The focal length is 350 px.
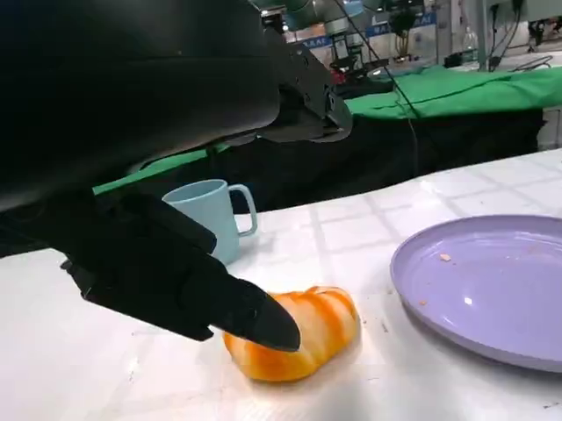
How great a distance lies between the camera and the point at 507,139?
74.0 centimetres

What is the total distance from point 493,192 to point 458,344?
0.324 m

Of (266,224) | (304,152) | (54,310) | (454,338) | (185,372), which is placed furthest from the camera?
(304,152)

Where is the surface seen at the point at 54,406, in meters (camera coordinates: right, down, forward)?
(-0.182, 0.155, 0.270)

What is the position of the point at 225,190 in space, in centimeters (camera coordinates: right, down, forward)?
(-7.4, -2.6, 42.5)

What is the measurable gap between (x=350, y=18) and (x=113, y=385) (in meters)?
1.100

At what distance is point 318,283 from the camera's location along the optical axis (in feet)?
1.176

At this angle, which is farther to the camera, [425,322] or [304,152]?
[304,152]

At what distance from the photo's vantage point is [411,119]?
727 mm

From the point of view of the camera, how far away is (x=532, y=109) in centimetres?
71.1

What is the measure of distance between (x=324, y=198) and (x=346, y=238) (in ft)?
1.121

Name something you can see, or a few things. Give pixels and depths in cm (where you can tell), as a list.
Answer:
- mug [209, 215]: 40.3 cm
- roll [303, 337]
- plate [487, 290]: 29.1 cm

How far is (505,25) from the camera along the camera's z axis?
1.186m

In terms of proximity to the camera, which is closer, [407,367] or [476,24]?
[407,367]

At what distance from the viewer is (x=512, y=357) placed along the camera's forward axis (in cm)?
19.9

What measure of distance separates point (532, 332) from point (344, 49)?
1067mm

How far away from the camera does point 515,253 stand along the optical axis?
0.325 metres

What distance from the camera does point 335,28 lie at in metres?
1.050
